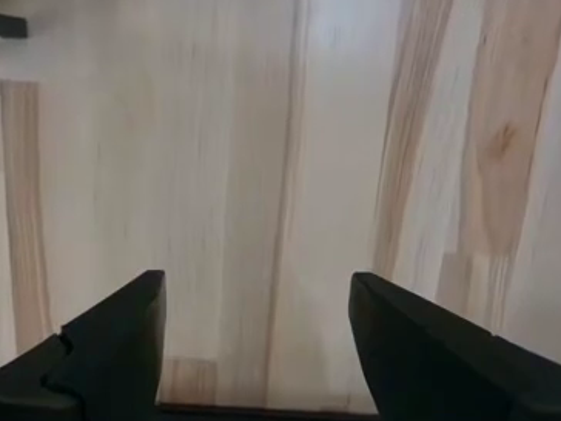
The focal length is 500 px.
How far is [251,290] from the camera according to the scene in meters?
0.31

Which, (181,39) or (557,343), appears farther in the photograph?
(557,343)

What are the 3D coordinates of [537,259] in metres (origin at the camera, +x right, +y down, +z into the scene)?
(0.151, 0.029, 0.319)

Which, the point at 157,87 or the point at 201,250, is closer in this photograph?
the point at 157,87

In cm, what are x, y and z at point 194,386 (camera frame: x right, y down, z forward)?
(-5.7, 11.5, 32.4)

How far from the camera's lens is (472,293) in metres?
0.32

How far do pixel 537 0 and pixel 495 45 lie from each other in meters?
0.03

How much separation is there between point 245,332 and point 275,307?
0.98 inches

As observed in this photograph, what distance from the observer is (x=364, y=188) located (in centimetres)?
29.9

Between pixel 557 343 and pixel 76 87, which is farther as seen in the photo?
pixel 557 343

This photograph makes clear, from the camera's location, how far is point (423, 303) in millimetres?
93

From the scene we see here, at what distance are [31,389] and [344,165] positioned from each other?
0.25 meters

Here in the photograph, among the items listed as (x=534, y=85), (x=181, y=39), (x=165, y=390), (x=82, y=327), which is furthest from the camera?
(x=165, y=390)

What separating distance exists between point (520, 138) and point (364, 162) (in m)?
0.09

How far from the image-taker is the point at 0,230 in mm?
284

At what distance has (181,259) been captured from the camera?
11.80 inches

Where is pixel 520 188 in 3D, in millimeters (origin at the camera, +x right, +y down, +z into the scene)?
(136, -13, 306)

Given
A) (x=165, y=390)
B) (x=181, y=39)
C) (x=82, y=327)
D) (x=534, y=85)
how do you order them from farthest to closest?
(x=165, y=390) → (x=534, y=85) → (x=181, y=39) → (x=82, y=327)

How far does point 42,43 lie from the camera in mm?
259

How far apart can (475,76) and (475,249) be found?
0.10 meters

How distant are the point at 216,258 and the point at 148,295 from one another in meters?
0.21

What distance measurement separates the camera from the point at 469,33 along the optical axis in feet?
0.92

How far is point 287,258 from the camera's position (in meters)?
0.30
